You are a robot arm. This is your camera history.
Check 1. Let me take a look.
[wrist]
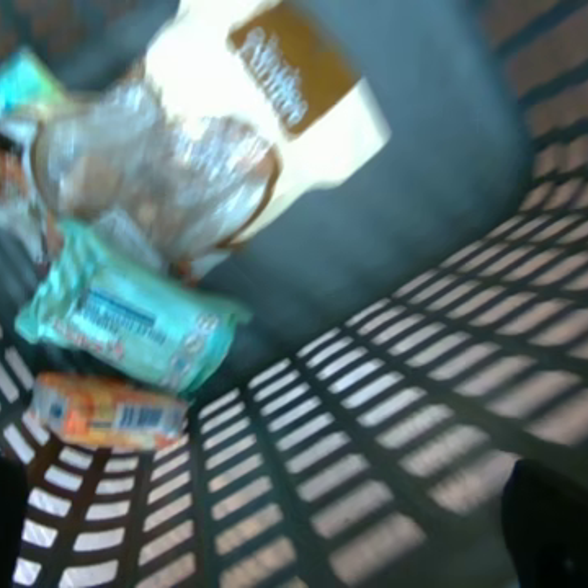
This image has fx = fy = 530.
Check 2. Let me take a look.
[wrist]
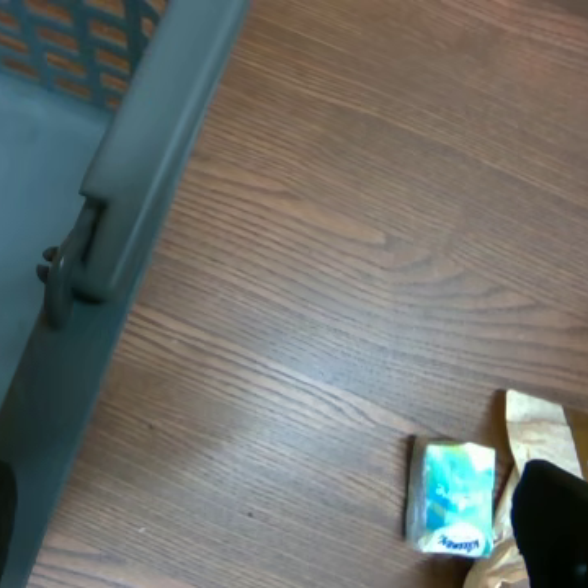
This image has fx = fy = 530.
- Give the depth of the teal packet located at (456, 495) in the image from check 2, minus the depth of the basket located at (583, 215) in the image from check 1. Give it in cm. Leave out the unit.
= 6.4
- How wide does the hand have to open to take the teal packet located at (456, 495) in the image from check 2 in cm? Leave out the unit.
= 5.6
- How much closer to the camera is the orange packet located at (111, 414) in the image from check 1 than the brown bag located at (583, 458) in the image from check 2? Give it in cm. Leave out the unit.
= 6.1
